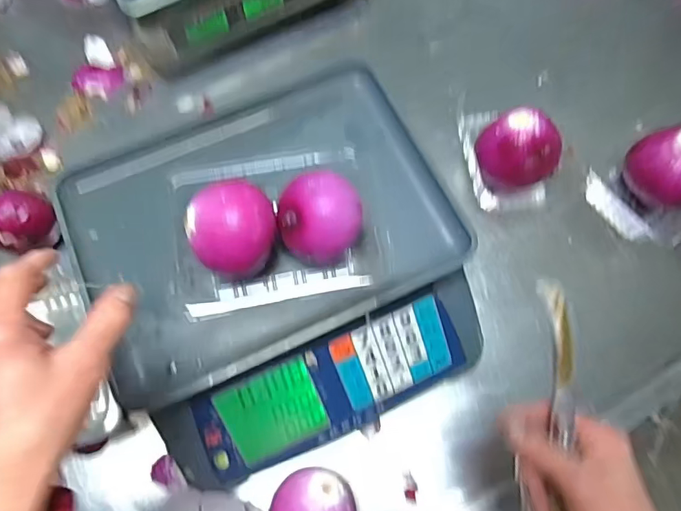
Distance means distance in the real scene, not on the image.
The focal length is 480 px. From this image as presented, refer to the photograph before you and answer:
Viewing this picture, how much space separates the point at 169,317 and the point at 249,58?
0.40 metres

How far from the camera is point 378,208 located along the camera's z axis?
458 millimetres

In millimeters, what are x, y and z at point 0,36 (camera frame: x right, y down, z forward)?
(-453, -292, 626)

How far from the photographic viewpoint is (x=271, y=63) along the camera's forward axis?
67.1 cm

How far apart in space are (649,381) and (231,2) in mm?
646

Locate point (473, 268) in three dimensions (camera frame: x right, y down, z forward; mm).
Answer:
(156, 15, 563)

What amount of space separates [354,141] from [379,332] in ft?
0.62

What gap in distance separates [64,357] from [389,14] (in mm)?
619

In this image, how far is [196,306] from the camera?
16.55 inches

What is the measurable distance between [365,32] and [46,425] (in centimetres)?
65.9

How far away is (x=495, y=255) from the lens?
0.57 metres

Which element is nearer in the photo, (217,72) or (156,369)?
(156,369)

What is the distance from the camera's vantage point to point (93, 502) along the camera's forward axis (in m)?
0.47

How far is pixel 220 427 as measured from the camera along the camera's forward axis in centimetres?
43.3

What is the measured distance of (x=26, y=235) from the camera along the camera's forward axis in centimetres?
50.8

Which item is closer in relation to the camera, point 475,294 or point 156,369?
point 156,369

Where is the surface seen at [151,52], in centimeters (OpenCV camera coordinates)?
(-23.5, -25.2, 58.6)

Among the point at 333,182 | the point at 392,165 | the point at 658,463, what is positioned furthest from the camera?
the point at 658,463

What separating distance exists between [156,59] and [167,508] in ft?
1.66

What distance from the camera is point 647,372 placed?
51.5 cm

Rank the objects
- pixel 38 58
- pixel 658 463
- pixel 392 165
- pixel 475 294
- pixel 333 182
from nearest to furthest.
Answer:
pixel 333 182
pixel 392 165
pixel 475 294
pixel 38 58
pixel 658 463

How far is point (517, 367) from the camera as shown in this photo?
52.6 cm

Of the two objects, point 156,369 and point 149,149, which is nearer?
point 156,369
